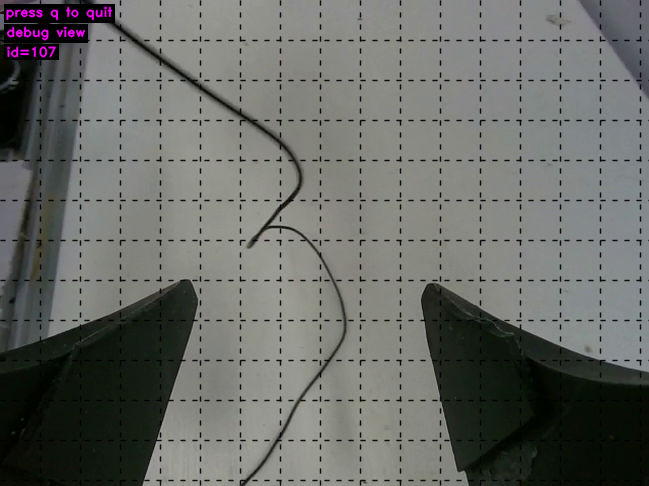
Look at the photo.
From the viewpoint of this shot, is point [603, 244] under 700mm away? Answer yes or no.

Yes

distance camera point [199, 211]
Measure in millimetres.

Point [199, 211] sits about 415mm away.

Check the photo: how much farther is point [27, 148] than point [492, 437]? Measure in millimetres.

359mm, approximately.

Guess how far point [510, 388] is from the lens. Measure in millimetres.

About 83mm from the camera.

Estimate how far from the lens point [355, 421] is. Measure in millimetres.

Around 325mm.

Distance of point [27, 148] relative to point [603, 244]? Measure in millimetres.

approx 636mm

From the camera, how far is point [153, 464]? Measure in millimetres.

311mm, roughly.

